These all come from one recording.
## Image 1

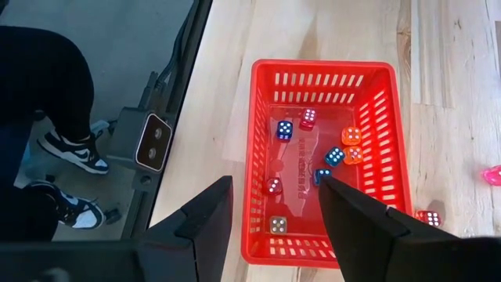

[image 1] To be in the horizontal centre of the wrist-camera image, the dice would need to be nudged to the left.
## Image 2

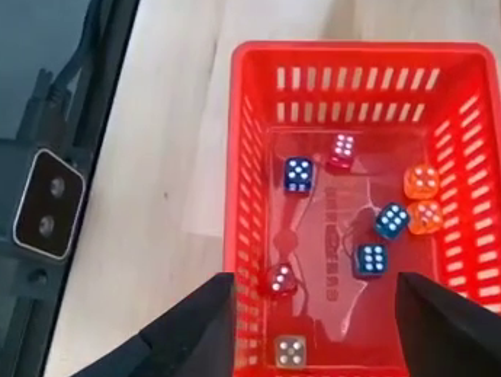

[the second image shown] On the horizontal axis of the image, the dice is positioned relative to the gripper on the right.
